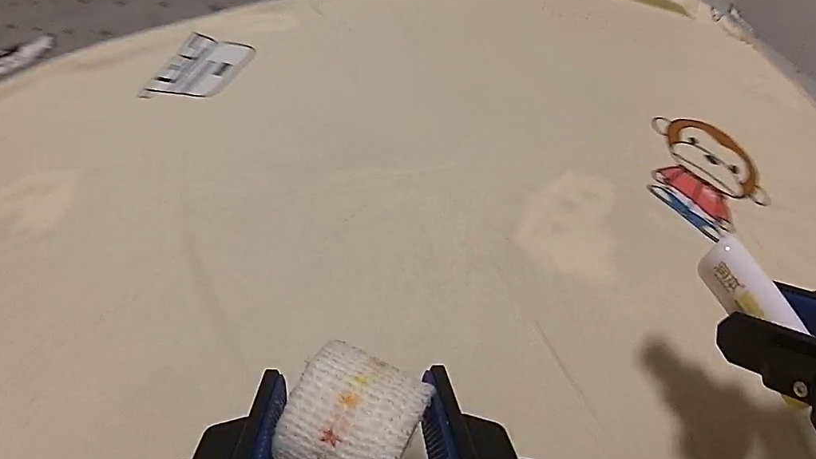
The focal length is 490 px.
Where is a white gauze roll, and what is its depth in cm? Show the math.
Pixel: (350, 433)
Edges: (288, 393), (404, 453)
Size in pixels = sqrt((404 - 288)^2 + (453 - 393)^2) = 131 px
Physical size: about 2.8 cm
Distance = focal length * physical size / size in pixels = 490 * 2.8 / 131 = 10.5 cm
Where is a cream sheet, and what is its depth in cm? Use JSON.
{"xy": [275, 241], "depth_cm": 22.0}
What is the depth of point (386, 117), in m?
0.277
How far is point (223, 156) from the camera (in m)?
0.257
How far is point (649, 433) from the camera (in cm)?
15.9
